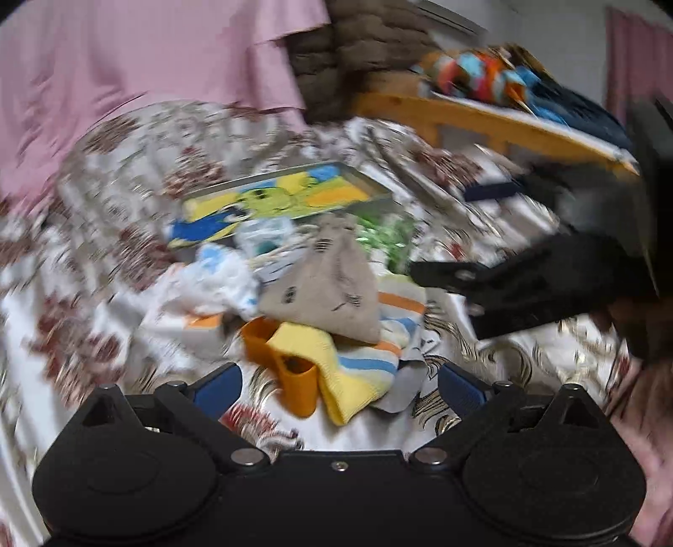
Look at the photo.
Give an estimate of the distance between the spot at 87,350 and the spot at 306,228. I need it in m. A rough figure will do. Just the number.
0.30

Give the depth of the spot at 87,350 relative to the camera. I need it in m. A rough figure will do. Just the number.
0.24

Now find how far the spot at 190,75 is from the spot at 351,178. I need it in m. A rough figure will do. Just the number.
0.75

I'd like the distance from the camera to the spot at 306,228. I need it in m. A rough figure will do. Just the number.
0.40

Roughly how far is the spot at 590,242 from the spot at 284,420 in the actual scene? I need it in m. A rough figure will do. Just the number.
0.21

Which is more close to camera, the spot at 351,178 or the spot at 590,242?
spot at 590,242

Camera distance of the spot at 190,75? I need it in m. A rough figure will do. Just the number.
0.79

Check if the spot at 284,420 is closer to camera than the spot at 215,268. Yes or no?
yes

